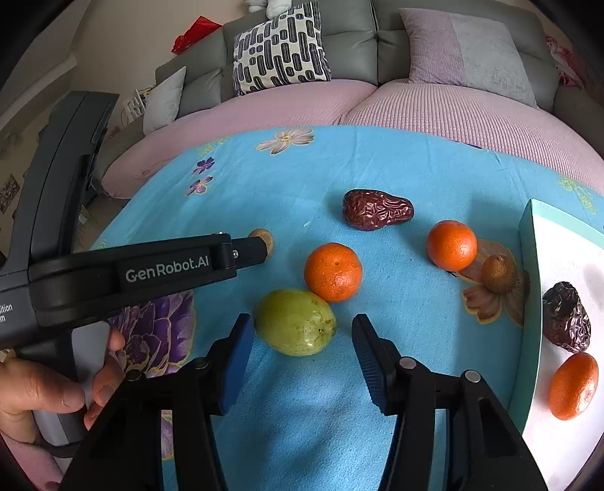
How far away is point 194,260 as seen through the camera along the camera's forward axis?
7.8cm

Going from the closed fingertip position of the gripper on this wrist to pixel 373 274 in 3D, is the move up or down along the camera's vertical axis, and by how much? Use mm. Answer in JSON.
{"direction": "up", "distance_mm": 27}

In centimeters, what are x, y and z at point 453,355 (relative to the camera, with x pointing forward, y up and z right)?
(10.0, -5.3, 8.5)

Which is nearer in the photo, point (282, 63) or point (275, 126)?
point (275, 126)

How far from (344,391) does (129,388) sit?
0.101 metres

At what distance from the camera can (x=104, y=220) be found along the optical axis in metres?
1.235

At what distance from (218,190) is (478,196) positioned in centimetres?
28.7

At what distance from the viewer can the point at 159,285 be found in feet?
0.215

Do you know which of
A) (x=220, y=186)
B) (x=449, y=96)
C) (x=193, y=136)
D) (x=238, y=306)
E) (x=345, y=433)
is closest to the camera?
(x=345, y=433)

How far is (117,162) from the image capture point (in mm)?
952

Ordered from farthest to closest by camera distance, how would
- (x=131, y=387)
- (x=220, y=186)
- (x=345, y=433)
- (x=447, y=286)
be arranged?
1. (x=220, y=186)
2. (x=447, y=286)
3. (x=345, y=433)
4. (x=131, y=387)

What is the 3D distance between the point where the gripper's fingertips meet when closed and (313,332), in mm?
22

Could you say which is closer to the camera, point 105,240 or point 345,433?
point 345,433

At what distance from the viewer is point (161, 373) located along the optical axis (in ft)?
0.442

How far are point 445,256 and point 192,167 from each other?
1.235 feet

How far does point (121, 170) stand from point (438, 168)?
4.286 ft

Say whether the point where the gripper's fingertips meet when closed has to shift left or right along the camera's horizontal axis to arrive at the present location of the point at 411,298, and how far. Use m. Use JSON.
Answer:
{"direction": "right", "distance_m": 0.067}

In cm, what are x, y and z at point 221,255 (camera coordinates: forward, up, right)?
(8.8, 0.2, -3.1)

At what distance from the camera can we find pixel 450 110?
0.283 m

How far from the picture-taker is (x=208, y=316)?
156 mm

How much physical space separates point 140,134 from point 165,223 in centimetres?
153.3

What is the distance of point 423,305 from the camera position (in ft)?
0.409

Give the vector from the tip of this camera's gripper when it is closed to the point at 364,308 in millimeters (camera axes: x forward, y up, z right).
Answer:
(5, 7, 38)

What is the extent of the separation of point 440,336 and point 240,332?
4.26 inches

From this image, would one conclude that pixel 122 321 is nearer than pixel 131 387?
No

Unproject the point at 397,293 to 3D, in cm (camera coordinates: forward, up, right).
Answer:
(13.4, -2.1, 6.0)

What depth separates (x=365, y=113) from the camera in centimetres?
35.2
